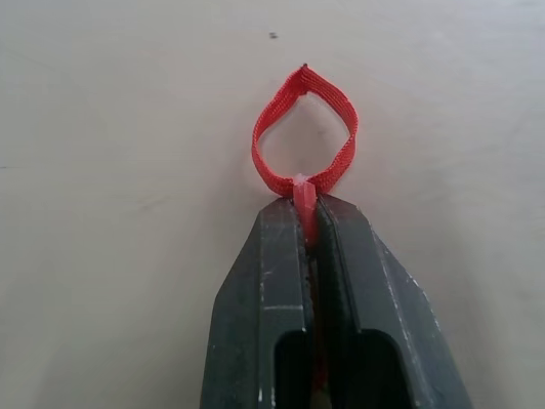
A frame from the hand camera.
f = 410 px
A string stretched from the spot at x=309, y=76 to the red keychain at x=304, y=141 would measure 2cm.
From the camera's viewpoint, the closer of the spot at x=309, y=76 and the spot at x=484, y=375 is the spot at x=484, y=375.
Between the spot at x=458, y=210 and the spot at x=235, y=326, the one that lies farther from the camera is the spot at x=458, y=210.
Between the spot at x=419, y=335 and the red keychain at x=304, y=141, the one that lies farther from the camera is the red keychain at x=304, y=141.
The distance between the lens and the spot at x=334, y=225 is 8cm.
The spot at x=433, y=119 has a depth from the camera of 12cm.
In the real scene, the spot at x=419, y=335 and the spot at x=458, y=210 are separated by 5cm, point to point.
